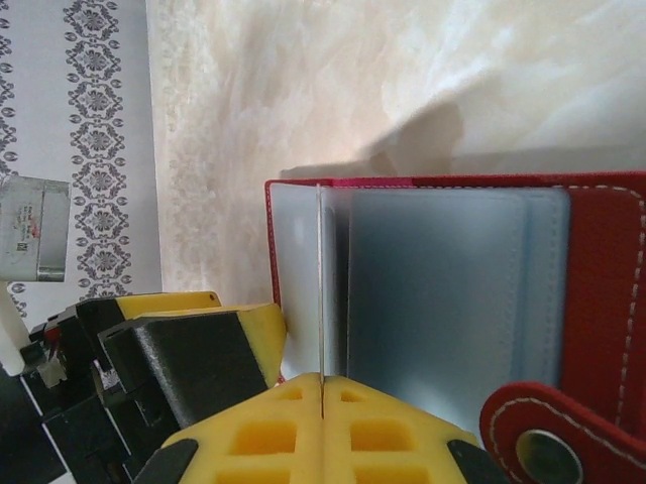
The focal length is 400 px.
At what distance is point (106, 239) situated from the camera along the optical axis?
584 mm

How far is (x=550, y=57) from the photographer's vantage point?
0.082m

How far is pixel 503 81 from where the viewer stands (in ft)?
0.300

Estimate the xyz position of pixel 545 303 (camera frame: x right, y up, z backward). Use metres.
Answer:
(0.042, -0.011, -0.074)

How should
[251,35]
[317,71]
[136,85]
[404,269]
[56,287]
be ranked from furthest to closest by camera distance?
[136,85] → [56,287] → [251,35] → [317,71] → [404,269]

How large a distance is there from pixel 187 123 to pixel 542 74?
34.9 cm

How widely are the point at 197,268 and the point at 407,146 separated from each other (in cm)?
28.7

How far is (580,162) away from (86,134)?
0.654 meters

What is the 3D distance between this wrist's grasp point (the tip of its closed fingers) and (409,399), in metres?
0.029

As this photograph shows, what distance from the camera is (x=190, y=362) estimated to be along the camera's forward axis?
13.9cm

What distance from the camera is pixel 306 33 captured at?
0.169 m

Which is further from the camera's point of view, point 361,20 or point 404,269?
point 361,20

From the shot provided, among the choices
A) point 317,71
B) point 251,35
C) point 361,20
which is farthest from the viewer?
point 251,35

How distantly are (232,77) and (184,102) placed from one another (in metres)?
0.146

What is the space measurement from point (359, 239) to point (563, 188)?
0.196 ft

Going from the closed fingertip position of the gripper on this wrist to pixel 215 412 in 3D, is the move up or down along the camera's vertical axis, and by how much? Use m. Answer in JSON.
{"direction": "down", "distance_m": 0.025}

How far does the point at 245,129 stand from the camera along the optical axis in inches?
9.40

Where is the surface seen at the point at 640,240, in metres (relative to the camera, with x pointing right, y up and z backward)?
(0.050, 0.001, -0.062)

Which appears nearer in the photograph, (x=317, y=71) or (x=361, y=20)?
(x=361, y=20)

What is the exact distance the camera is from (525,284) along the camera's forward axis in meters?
0.076

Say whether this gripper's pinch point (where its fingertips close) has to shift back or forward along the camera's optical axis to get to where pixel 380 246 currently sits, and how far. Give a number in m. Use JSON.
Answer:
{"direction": "forward", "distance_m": 0.021}

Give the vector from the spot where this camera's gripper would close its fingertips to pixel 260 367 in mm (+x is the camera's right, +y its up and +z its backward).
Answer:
(-25, -12, -62)

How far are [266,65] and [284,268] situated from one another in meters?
0.110

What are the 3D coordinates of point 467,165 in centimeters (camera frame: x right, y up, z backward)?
(3.7, 2.1, -10.1)

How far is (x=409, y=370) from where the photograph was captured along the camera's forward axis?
107 mm

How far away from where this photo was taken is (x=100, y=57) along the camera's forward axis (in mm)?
587

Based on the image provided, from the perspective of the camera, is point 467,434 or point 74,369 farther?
point 74,369
